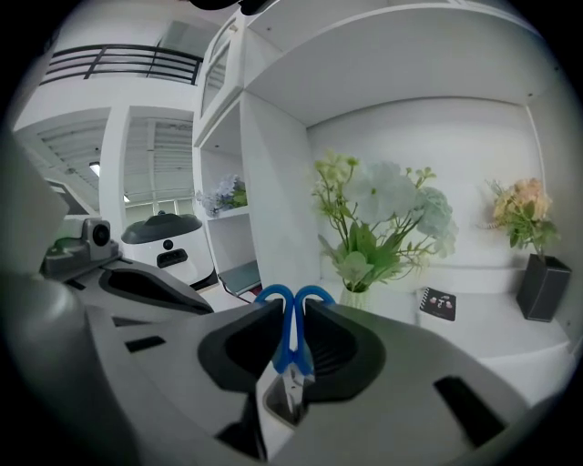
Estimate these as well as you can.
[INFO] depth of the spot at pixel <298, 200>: 34.7 centimeters
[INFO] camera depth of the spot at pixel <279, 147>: 28.6 centimeters
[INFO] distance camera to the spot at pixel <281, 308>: 10.3 centimeters
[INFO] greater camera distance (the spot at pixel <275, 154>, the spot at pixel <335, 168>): the spot at pixel <275, 154>
